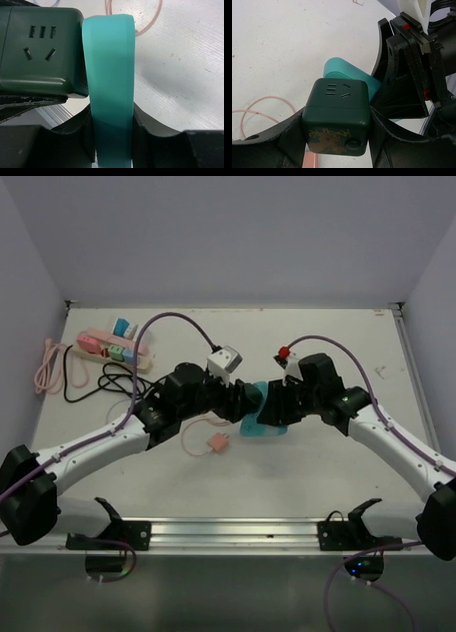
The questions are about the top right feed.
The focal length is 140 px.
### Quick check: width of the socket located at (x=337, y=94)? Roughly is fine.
5 centimeters

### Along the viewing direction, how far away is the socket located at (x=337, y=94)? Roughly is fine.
12 centimeters

